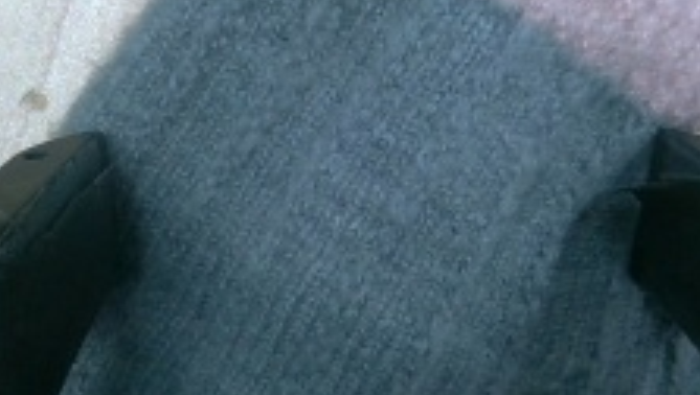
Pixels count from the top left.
The surface at 240,32 is farther from the camera than the surface at 51,362 by 2.7 centimetres.
The surface at 246,4 is farther from the camera than the surface at 26,346 by 3.3 centimetres.
From where the picture was taken, the surface at 14,161 is about 8.8 centimetres away.
The image puts the surface at 111,255 at a depth of 9.6 centimetres.
By my estimate, the surface at 252,355 is 9.8 centimetres from the camera.
